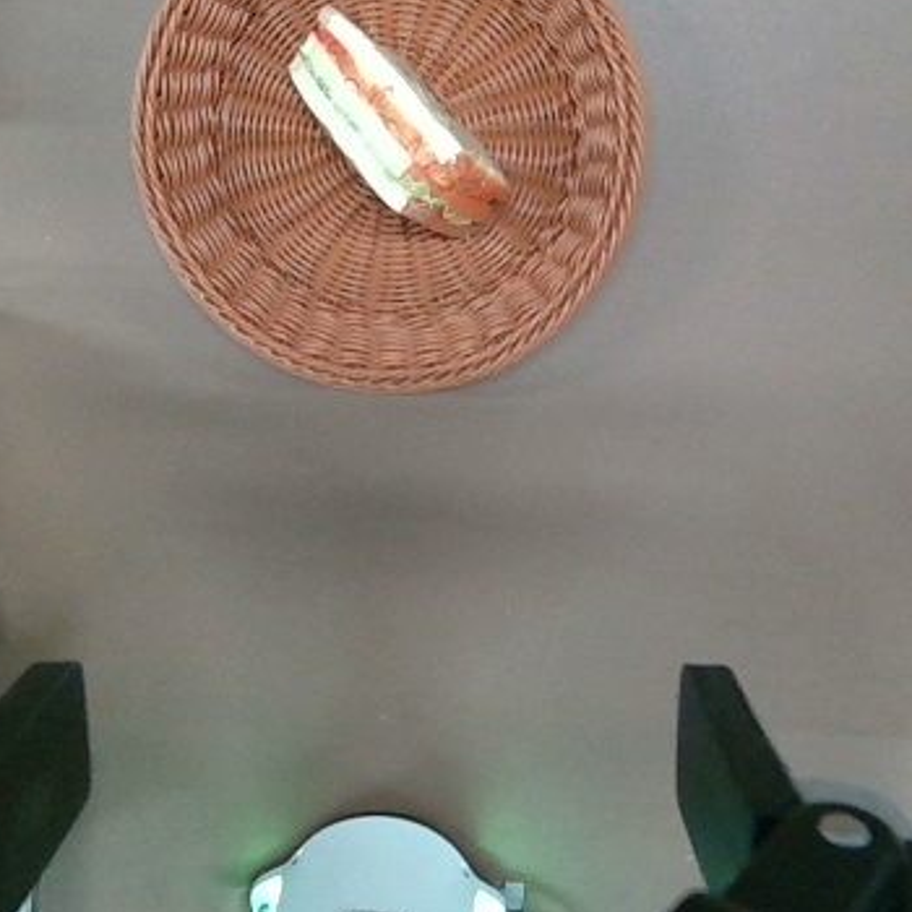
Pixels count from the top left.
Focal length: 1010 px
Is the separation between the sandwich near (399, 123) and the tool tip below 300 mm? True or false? false
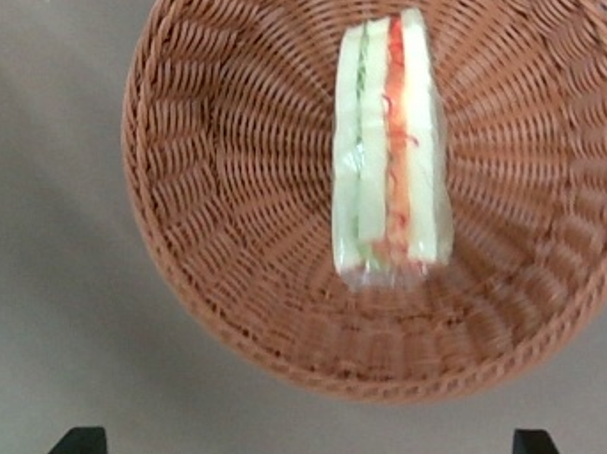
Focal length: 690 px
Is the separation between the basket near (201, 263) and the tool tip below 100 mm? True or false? false
